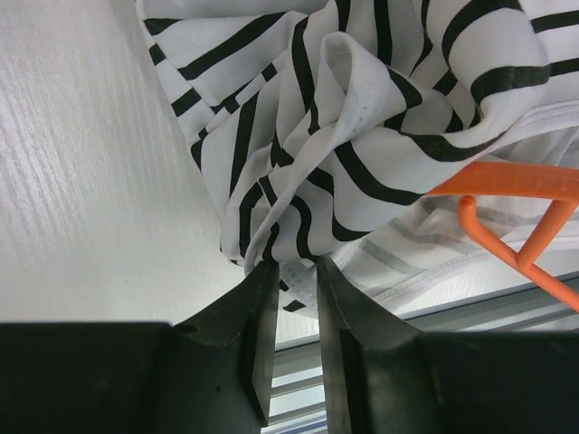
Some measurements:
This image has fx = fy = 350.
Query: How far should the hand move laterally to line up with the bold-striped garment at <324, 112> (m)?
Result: Should be 0.008 m right.
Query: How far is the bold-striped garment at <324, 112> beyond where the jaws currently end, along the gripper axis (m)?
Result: Something like 0.014 m.
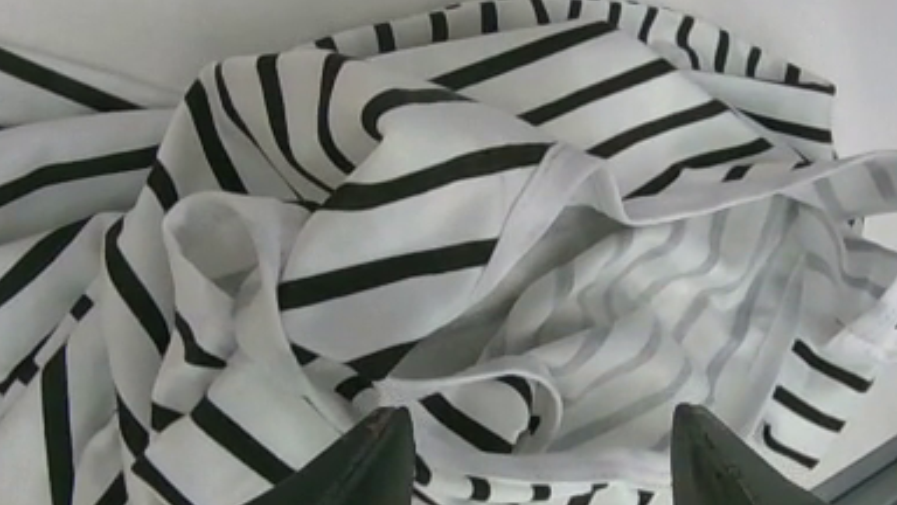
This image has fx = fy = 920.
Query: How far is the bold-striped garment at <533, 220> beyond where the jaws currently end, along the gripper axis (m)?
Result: Something like 0.065 m.
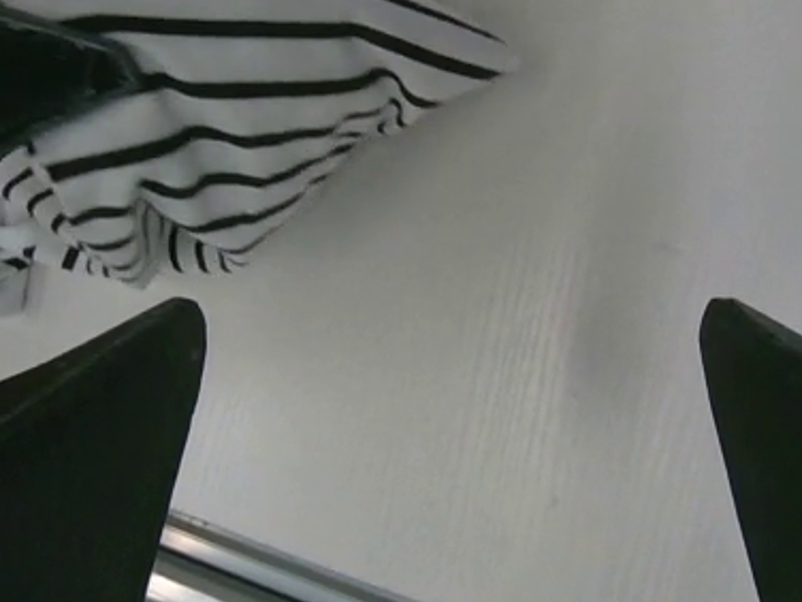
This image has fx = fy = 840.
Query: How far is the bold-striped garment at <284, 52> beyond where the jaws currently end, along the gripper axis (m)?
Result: Something like 0.140 m.
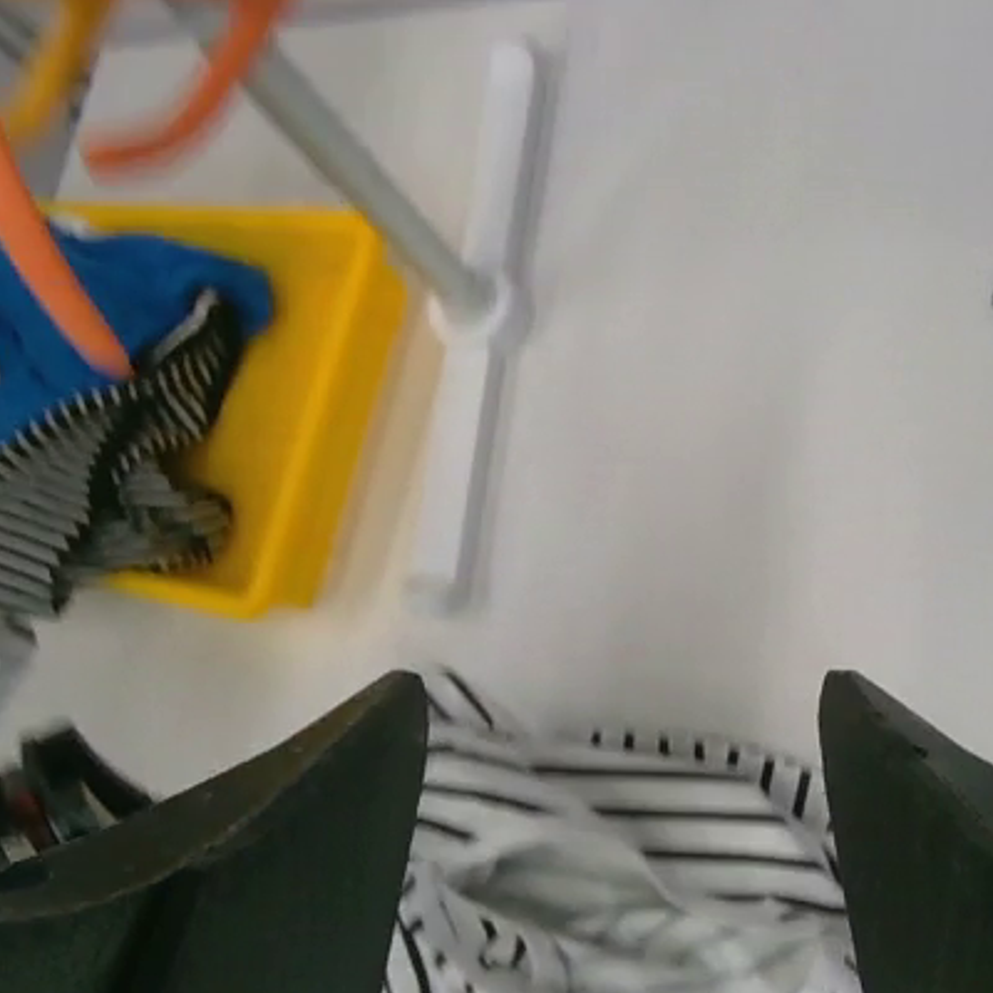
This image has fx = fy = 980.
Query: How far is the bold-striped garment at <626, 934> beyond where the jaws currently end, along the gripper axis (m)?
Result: Something like 0.068 m.
